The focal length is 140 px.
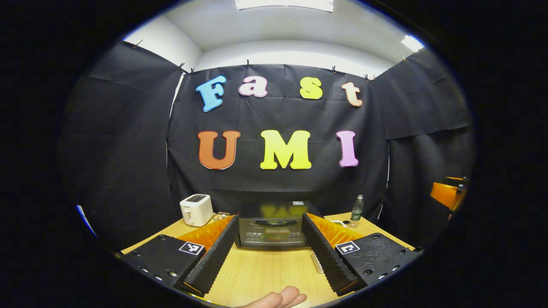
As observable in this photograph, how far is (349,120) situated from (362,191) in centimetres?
60.2

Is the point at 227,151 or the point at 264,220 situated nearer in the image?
the point at 264,220

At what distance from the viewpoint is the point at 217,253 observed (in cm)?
6.9

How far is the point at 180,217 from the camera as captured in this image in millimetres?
786

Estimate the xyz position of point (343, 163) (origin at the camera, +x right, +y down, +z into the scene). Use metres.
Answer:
(0.476, 0.049, 0.833)

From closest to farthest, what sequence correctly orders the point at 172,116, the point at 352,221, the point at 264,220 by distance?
the point at 264,220 → the point at 352,221 → the point at 172,116

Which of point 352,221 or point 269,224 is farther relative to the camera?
point 352,221

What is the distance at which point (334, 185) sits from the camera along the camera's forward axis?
0.832 meters

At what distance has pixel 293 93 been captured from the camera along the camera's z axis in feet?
2.986

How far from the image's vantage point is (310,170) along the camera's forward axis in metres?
0.847

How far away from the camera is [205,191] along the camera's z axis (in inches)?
31.72

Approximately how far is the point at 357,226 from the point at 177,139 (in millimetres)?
1263

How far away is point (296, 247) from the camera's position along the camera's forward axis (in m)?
0.426

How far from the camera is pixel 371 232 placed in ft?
1.413

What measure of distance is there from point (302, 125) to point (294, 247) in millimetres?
823

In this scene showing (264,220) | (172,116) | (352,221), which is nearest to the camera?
(264,220)

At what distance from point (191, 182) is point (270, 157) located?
1.895 feet

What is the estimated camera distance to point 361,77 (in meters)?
0.866

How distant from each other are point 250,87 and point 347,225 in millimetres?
1170

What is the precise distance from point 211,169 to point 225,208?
1.002ft

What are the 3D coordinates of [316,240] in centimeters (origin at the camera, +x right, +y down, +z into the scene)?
(3.7, 7.8, 9.0)

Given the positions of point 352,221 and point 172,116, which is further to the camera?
point 172,116

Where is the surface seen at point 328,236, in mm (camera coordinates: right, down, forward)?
(45, 72, 85)
